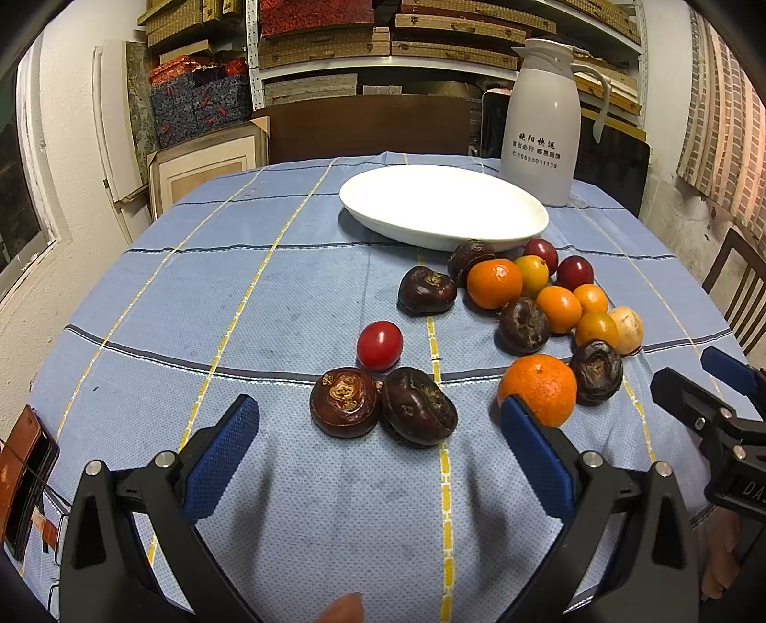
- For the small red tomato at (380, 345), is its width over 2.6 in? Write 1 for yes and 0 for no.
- 0
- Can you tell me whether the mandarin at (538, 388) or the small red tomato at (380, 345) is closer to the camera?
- The mandarin is closest.
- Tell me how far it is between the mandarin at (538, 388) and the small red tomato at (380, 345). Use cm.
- Close to 9.4 cm.
